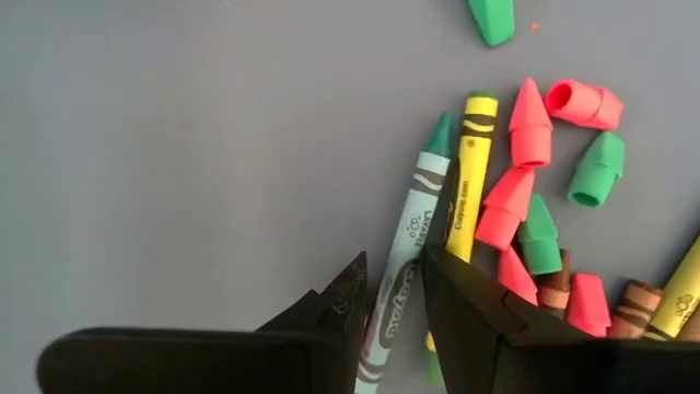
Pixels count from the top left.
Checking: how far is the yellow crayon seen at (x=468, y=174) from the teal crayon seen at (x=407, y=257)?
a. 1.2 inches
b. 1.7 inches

a.

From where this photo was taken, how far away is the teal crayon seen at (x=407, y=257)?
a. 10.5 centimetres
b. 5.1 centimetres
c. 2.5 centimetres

a.

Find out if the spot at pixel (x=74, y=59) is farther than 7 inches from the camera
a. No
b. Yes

a.

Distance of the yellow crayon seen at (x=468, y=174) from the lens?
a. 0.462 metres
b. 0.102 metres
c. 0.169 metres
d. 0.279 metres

b.

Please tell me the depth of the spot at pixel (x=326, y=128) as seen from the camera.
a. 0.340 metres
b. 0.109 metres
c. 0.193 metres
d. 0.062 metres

b.

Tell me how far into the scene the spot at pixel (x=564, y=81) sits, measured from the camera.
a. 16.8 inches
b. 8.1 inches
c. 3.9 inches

c.

